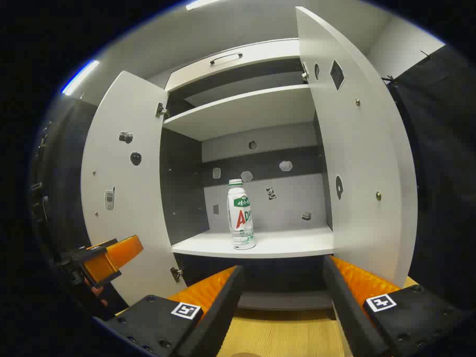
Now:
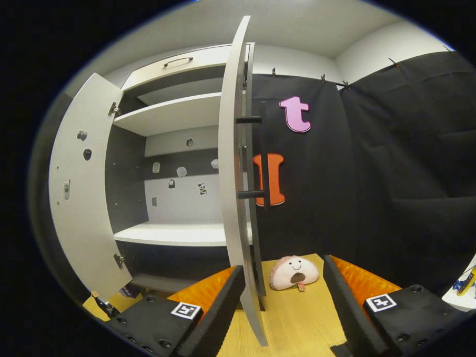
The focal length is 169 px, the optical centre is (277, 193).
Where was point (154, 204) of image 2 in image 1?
[215, 212]
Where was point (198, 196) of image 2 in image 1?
[266, 201]
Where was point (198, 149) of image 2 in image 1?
[262, 151]
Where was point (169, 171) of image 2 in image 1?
[231, 176]
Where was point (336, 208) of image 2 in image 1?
hidden
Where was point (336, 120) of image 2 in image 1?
hidden
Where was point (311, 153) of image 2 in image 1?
hidden
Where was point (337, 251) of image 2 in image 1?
hidden
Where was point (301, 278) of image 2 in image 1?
hidden
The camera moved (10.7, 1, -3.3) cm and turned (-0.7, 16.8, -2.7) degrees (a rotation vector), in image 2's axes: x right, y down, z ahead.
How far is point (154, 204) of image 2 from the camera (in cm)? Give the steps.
In image 1: (215, 212)
Lens distortion: too large to triangulate
Depth by eye ≈ 64.3 cm
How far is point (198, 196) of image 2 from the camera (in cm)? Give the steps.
In image 1: (266, 201)
Lens distortion: too large to triangulate
Depth by eye ≈ 70.7 cm
